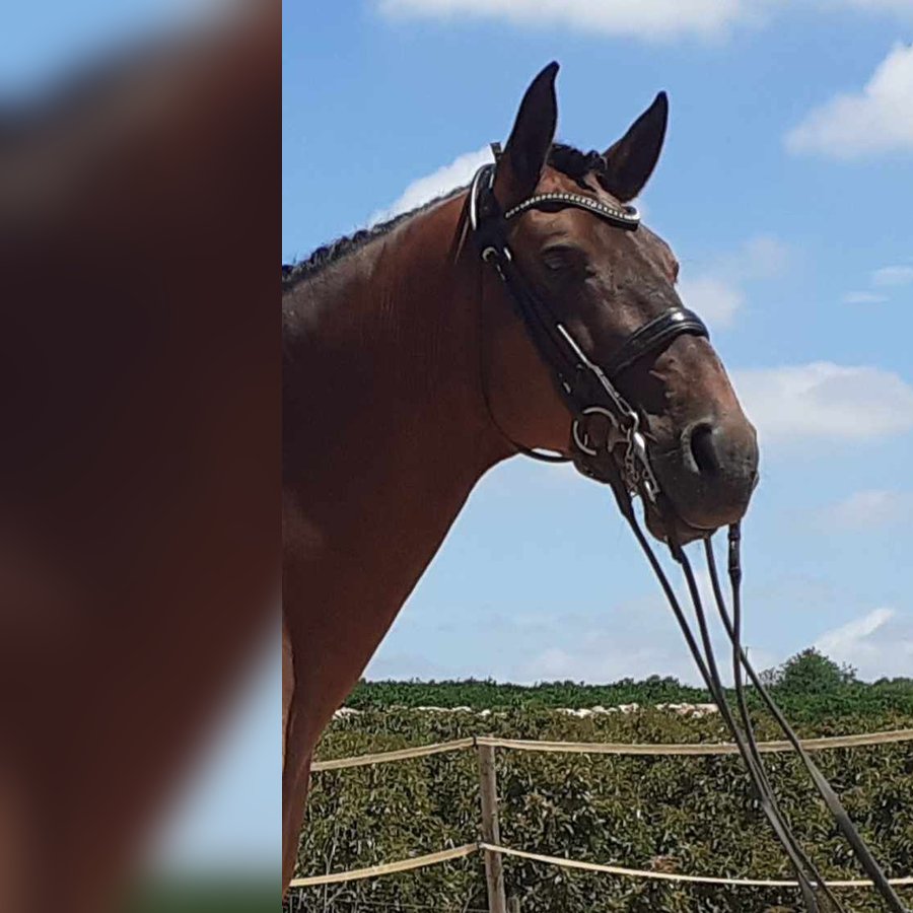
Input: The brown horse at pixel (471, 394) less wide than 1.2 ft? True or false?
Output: False
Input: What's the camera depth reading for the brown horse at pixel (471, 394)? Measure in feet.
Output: 9.0 ft
